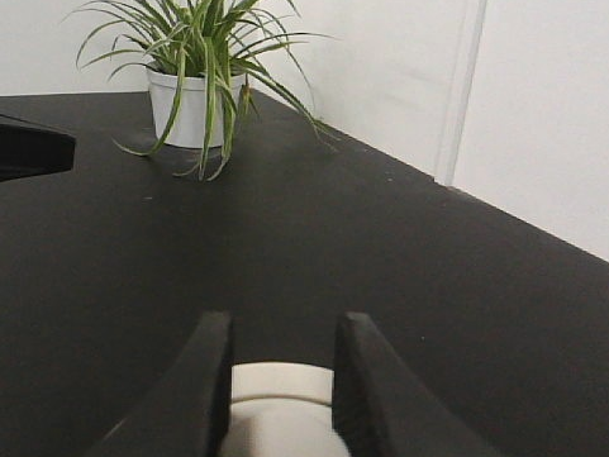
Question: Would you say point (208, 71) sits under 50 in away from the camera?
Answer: Yep.

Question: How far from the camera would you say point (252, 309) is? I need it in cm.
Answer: 66.2 cm.

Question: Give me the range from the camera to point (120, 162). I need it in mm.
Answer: 1019 mm.

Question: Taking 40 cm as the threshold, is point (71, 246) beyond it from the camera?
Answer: Yep.

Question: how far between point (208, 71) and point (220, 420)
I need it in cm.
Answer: 95.5 cm.

